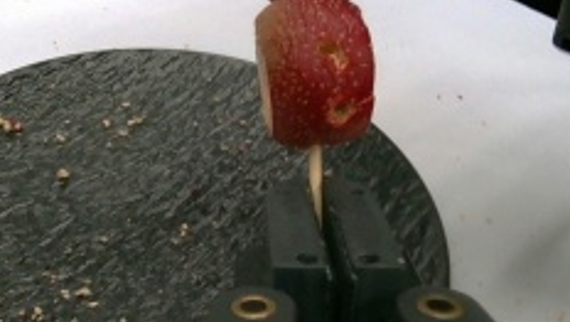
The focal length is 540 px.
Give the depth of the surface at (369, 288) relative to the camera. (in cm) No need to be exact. 8 centimeters.
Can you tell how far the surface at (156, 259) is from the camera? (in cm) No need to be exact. 19 centimeters.
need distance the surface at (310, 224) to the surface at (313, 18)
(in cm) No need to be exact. 4 centimeters.
